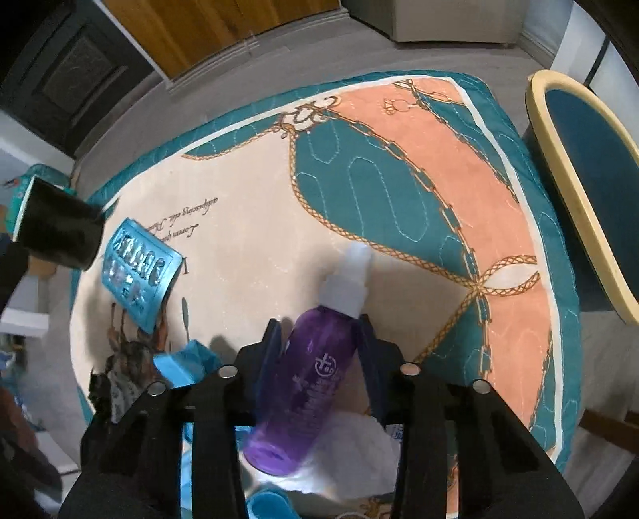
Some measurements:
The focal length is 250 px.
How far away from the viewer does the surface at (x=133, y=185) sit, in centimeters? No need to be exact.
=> 19 cm.
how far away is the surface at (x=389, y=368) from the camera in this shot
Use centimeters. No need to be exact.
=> 8 cm.
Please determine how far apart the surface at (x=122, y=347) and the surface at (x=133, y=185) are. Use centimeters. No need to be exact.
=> 16 cm.
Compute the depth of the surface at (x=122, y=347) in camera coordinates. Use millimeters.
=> 158 mm.
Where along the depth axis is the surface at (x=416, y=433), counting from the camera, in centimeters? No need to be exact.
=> 5 cm.
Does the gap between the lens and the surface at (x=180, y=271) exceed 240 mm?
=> Nope.
